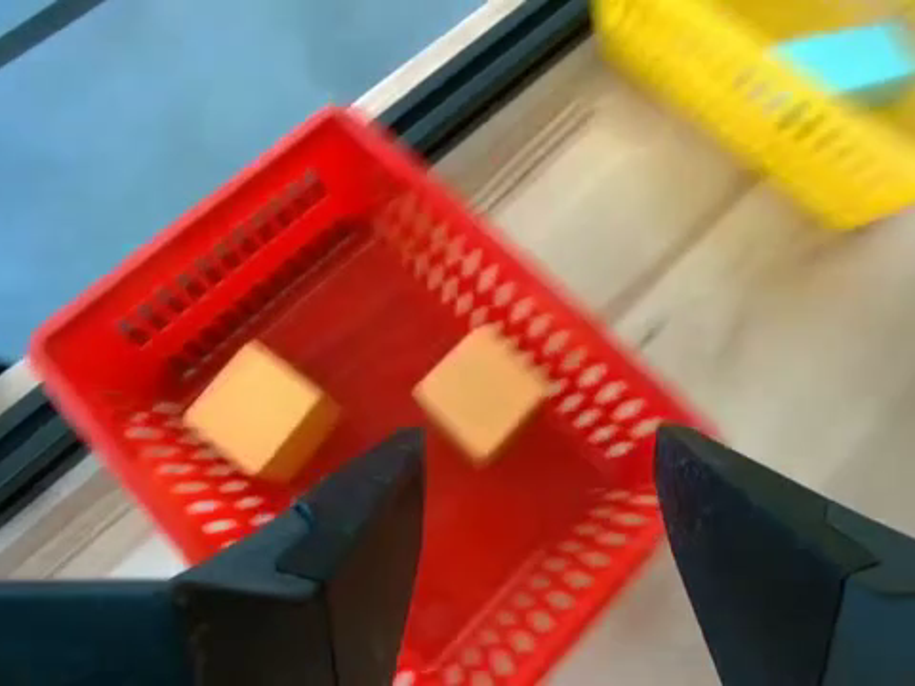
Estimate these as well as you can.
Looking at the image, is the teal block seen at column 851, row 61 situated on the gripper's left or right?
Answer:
Right
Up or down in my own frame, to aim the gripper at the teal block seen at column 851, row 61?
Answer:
Up
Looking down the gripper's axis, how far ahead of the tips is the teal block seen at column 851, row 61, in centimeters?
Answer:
About 16.4 centimeters
